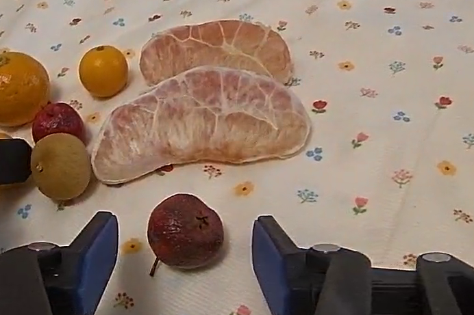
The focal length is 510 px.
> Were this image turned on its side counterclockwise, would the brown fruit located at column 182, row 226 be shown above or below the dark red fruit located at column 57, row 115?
above
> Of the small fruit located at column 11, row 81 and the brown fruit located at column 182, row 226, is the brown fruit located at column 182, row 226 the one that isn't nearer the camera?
no
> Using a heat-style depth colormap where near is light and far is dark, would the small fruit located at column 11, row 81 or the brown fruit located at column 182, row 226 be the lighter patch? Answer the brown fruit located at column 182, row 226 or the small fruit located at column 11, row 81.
the brown fruit
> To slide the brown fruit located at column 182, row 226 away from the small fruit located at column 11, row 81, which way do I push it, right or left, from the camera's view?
right
